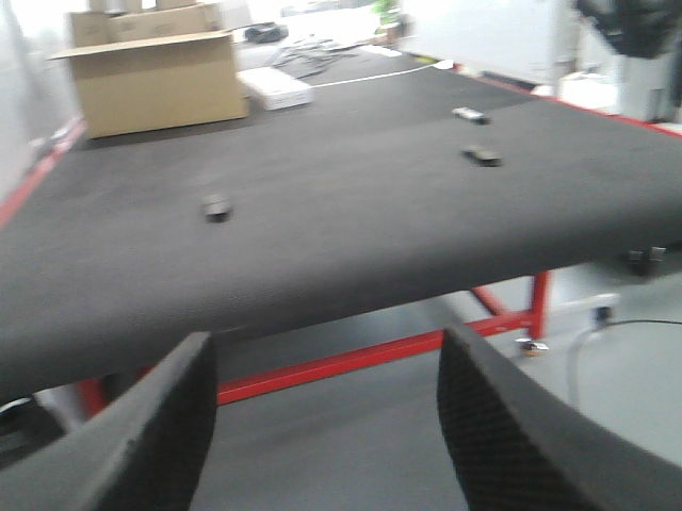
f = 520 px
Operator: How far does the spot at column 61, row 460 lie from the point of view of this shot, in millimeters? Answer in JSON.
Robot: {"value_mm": 71}
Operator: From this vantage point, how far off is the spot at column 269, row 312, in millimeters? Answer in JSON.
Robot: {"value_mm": 701}
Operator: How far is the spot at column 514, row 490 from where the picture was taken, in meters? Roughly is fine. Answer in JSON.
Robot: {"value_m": 0.08}
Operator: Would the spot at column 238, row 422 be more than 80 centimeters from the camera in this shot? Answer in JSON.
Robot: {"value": true}
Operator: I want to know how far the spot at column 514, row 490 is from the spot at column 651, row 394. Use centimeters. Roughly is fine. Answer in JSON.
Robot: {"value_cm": 213}
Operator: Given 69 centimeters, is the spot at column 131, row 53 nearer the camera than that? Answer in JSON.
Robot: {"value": false}
